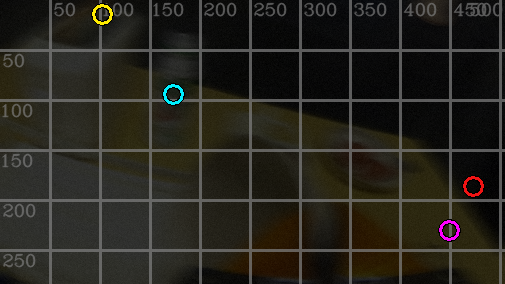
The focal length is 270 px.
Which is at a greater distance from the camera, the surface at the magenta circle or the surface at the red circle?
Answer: The surface at the red circle.
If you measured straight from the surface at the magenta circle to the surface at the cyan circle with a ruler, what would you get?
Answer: About 588mm.
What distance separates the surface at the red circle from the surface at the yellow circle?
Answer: About 1283mm.
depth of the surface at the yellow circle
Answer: About 338mm.
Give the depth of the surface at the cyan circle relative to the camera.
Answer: About 325mm.
